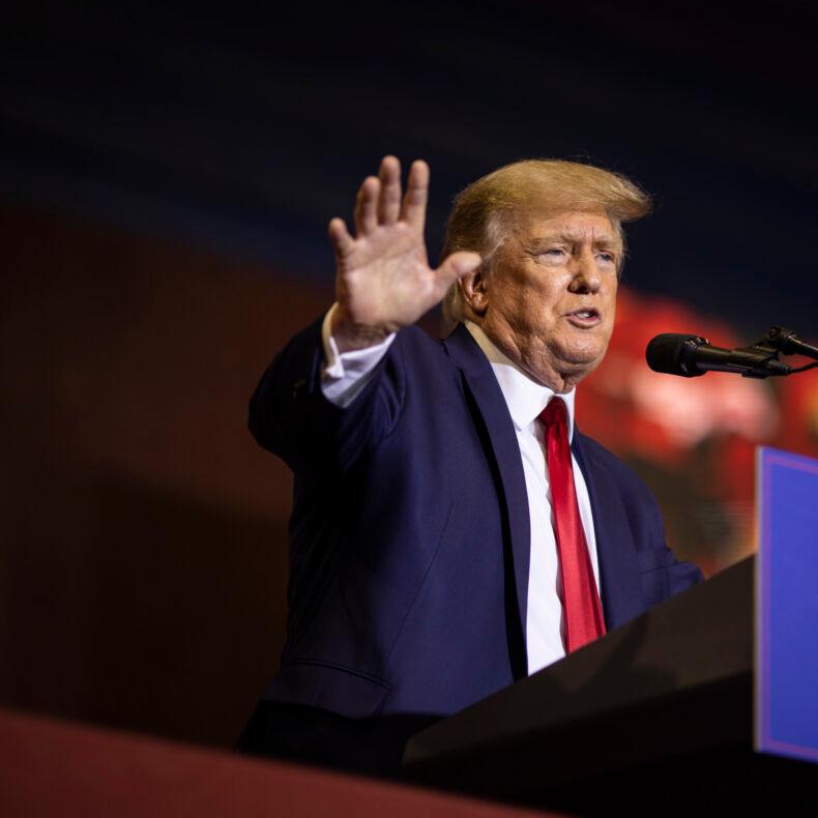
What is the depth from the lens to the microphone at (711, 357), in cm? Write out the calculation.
Edges: (646, 348), (791, 369)
Actual size parallel to the image plane ≈ 15.6 cm
Size in pixels = √((791 − 646)² + (369 − 348)²) = 147 px
Focal length ≈ 8210 px
Depth = focal length × actual size / size in pixels = 8210 × 15.6 / 147 = 871.3 cm
